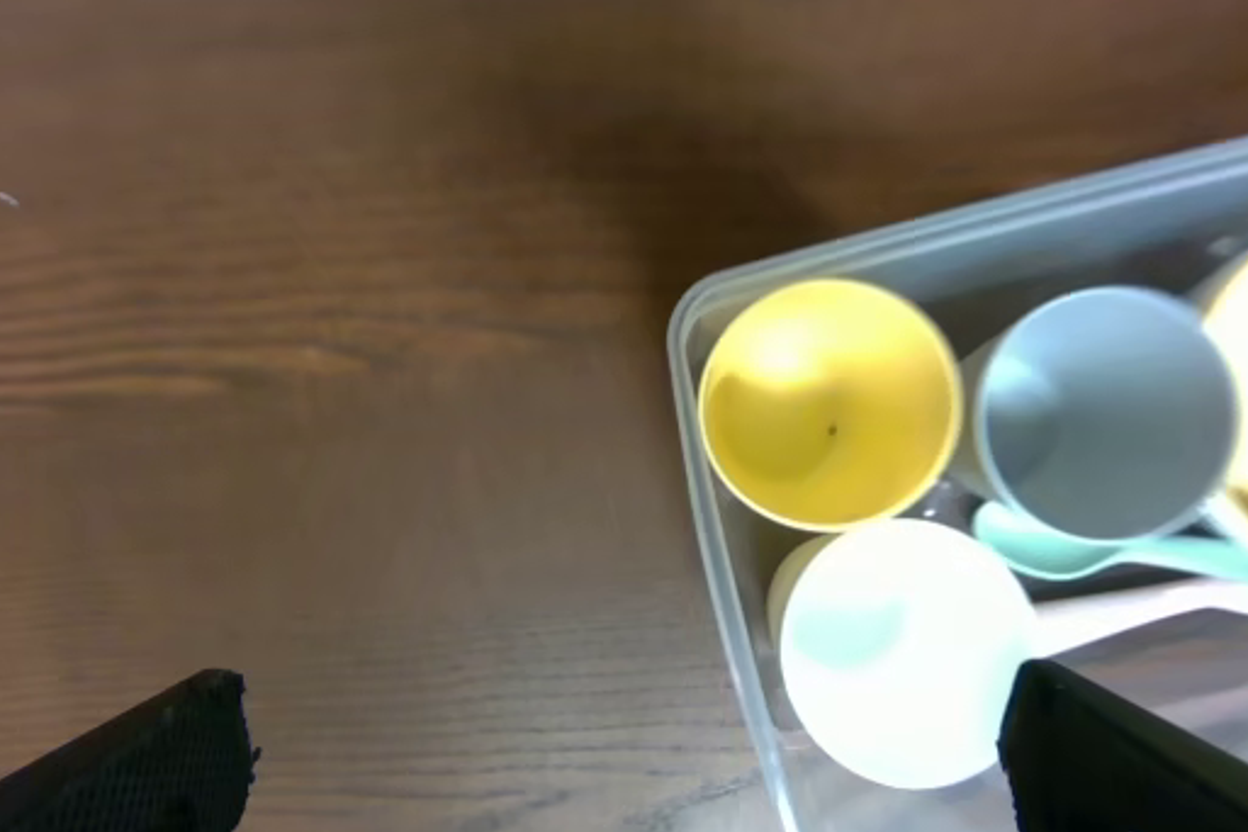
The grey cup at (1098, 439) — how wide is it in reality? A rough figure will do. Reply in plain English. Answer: A grasp on the grey cup at (1098, 439) requires a jaw opening of about 79 mm.
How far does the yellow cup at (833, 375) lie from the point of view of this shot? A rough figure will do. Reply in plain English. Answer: Seen from the camera, the yellow cup at (833, 375) lies at a depth of 285 mm.
